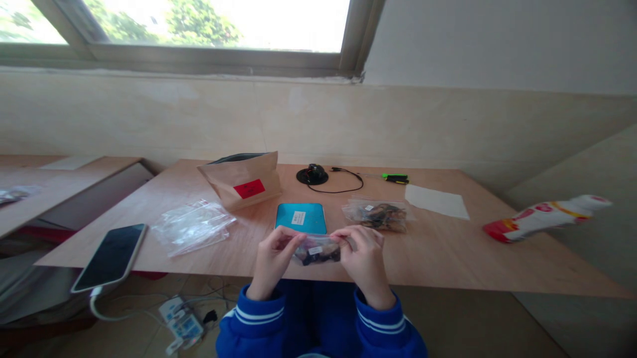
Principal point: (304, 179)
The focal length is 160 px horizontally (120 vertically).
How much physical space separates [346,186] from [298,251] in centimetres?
35.3

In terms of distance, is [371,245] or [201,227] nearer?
[371,245]

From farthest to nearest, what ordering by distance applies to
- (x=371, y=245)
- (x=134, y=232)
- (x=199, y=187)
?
1. (x=199, y=187)
2. (x=134, y=232)
3. (x=371, y=245)

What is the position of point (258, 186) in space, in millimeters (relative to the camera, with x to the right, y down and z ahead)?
(-119, 23, 412)

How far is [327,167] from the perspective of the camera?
0.666 meters

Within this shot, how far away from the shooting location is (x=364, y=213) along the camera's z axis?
16.27 inches

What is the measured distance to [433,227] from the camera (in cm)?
44.2

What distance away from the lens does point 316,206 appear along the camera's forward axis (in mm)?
461

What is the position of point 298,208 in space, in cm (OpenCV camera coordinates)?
(-1.5, 10.7, 45.3)

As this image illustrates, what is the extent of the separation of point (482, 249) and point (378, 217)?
0.259 metres

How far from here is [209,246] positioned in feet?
1.246

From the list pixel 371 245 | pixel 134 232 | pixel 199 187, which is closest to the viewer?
pixel 371 245

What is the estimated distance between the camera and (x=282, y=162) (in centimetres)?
65.9

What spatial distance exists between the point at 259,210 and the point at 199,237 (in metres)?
0.165

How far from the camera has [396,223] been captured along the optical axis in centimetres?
41.9

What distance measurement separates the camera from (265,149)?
631 mm

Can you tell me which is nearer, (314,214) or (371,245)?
(371,245)

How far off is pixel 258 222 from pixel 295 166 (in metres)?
0.334

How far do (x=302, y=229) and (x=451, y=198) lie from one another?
1.749 feet

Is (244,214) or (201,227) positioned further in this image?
(244,214)

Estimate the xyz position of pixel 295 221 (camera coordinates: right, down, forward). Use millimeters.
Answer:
(-23, 143, 415)

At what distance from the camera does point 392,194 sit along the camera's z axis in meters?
0.547

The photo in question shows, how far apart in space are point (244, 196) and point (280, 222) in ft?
0.431
